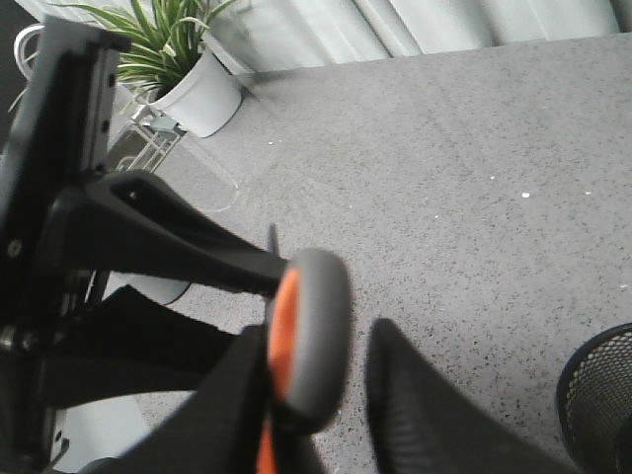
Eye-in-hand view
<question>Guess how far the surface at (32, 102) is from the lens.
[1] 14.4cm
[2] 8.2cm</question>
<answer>[1]</answer>
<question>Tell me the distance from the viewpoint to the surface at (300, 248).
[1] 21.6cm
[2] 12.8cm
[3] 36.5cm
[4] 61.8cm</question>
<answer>[4]</answer>
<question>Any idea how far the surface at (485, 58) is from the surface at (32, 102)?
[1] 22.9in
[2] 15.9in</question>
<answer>[1]</answer>
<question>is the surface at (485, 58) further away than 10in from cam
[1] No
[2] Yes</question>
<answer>[2]</answer>
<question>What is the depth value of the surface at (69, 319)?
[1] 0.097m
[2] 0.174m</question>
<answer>[2]</answer>
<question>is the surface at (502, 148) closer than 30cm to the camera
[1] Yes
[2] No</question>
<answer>[2]</answer>
